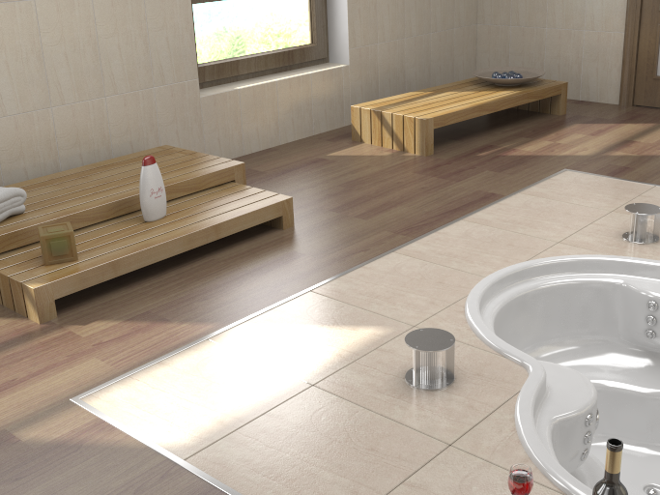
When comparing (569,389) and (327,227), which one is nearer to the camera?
(569,389)

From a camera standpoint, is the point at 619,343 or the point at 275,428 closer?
the point at 275,428

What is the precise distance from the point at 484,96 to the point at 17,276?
3.31m

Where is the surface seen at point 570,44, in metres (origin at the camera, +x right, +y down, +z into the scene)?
(1.75, -1.47, 6.17)

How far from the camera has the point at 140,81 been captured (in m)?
4.50

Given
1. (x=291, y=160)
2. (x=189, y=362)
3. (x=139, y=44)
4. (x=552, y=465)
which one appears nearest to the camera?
(x=552, y=465)

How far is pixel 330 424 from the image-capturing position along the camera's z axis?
2.37 metres

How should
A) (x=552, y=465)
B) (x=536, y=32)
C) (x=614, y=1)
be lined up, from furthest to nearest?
(x=536, y=32)
(x=614, y=1)
(x=552, y=465)

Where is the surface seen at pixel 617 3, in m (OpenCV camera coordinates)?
(1.98, -1.68, 5.85)

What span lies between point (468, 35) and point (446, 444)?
16.1 ft

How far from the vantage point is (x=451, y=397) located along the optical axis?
247 centimetres

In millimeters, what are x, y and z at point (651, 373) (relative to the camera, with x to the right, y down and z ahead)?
(1249, 489, 3302)

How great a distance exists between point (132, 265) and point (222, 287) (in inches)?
14.0

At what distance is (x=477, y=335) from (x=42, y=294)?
1.52m

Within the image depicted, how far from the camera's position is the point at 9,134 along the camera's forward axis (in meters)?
4.03

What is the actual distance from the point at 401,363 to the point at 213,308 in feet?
2.61

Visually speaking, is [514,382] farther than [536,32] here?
No

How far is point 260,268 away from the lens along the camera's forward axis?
3.46m

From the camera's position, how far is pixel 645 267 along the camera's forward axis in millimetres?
3306

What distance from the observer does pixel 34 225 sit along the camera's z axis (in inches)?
134

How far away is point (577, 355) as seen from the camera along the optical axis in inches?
134

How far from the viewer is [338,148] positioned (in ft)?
17.1

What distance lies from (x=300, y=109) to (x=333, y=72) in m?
0.38
